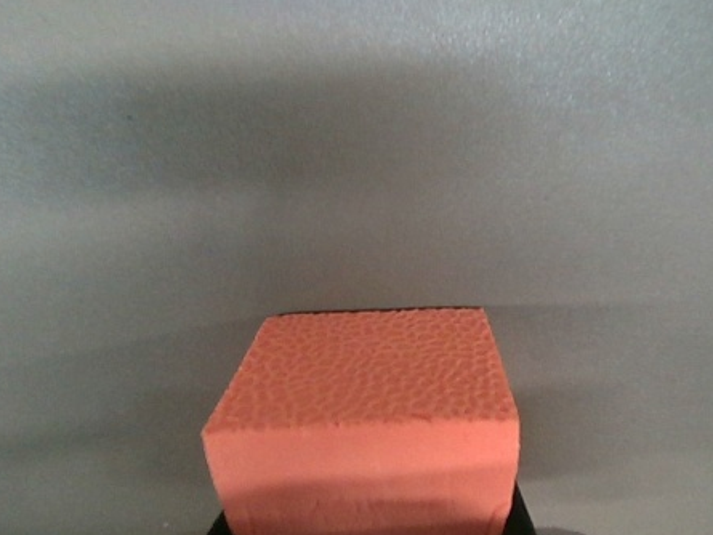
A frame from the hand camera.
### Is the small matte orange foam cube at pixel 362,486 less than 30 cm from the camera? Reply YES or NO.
YES

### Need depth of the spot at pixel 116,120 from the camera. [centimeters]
15.8 cm

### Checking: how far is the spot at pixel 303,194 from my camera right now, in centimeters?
15.9 cm

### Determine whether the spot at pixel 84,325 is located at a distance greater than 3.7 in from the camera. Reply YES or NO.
YES

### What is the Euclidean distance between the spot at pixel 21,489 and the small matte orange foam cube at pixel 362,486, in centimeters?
11.6 cm

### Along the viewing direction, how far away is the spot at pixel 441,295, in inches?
6.4 in

